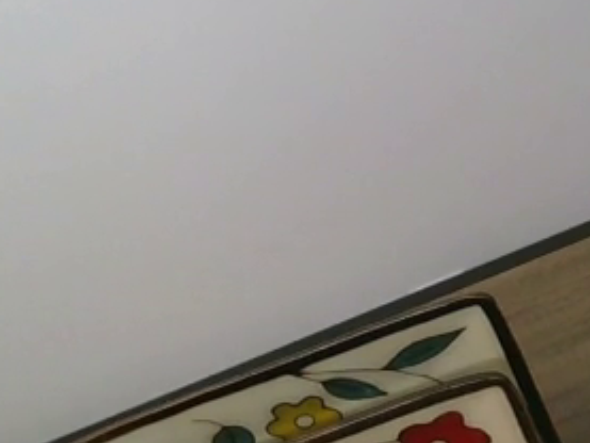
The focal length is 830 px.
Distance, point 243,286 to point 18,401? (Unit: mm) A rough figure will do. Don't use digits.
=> two hundred forty-four millimetres
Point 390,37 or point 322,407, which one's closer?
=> point 322,407
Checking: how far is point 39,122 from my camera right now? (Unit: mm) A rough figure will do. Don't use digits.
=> six hundred thirty-one millimetres
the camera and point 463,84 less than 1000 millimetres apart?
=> yes
